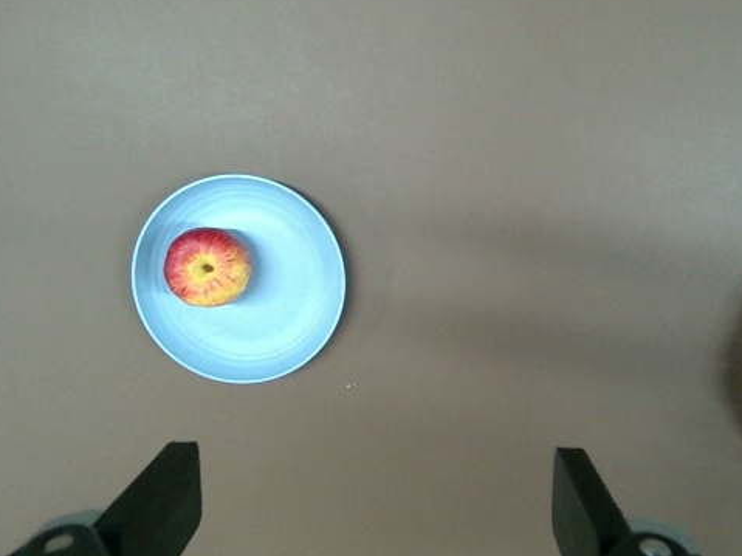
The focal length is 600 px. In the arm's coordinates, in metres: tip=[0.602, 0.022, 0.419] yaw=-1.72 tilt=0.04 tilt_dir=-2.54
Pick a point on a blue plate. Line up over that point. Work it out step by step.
Blue plate: at (293, 298)
Going straight down, the gripper lands at: (392, 268)
Gap right in the image ~ -0.096 m
Gap up in the image ~ -0.026 m
Image right, in the arm's axes = (cos(yaw), sin(yaw)) = (cos(-1.72), sin(-1.72)) = (-0.149, -0.989)
Image up, in the arm's axes = (-sin(yaw), cos(yaw)) = (0.989, -0.149)
Move = gap right * image right + gap up * image up = -0.096 * (-0.149, -0.989) + (-0.026) * (0.989, -0.149) = (-0.011, 0.099) m
New position = tip + move = (0.602, 0.022) + (-0.011, 0.099) = (0.591, 0.121) m
Length of the move = sqrt((-0.011)**2 + 0.099**2) = 0.100 m
Already lined up (within 0.02 m)? 0.100 >= 0.02, so no
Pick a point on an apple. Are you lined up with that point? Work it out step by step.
Apple: at (208, 268)
Going straight down, the gripper lands at: (392, 268)
Gap right in the image ~ -0.157 m
Gap up in the image ~ 0.013 m
Image right, in the arm's axes = (cos(yaw), sin(yaw)) = (cos(-1.72), sin(-1.72)) = (-0.149, -0.989)
Image up, in the arm's axes = (-sin(yaw), cos(yaw)) = (0.989, -0.149)
Move = gap right * image right + gap up * image up = -0.157 * (-0.149, -0.989) + 0.013 * (0.989, -0.149) = (0.036, 0.153) m
New position = tip + move = (0.602, 0.022) + (0.036, 0.153) = (0.638, 0.175) m
Length of the move = sqrt(0.036**2 + 0.153**2) = 0.157 m
Lined up (within 0.02 m)? 0.157 >= 0.02, so no
